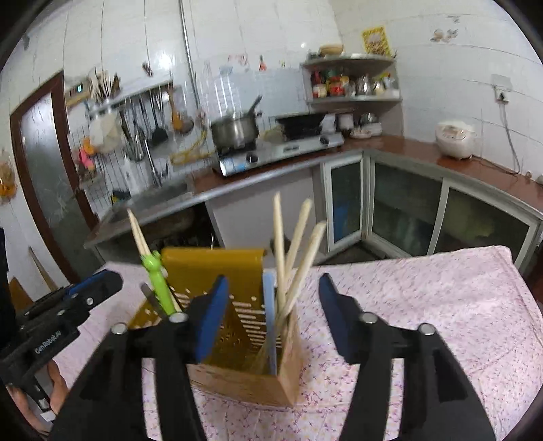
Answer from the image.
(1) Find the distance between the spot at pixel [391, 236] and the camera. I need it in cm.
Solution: approximately 116.6 cm
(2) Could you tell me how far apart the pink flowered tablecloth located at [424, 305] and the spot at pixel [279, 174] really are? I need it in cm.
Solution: approximately 78.0 cm
